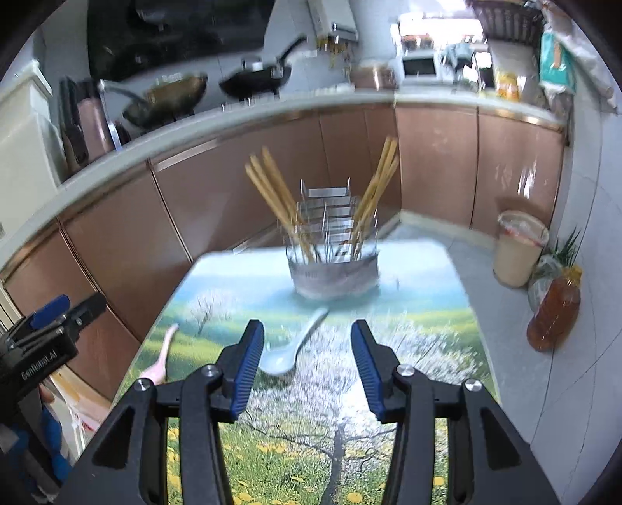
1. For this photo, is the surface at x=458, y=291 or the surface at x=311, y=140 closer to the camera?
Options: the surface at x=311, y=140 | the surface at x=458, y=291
the surface at x=458, y=291
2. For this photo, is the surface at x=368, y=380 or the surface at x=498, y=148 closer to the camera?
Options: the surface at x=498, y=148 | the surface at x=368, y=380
the surface at x=368, y=380
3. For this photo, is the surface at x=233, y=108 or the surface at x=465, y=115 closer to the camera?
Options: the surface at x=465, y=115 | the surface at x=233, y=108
the surface at x=233, y=108
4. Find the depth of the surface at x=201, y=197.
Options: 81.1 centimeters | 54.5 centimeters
54.5 centimeters
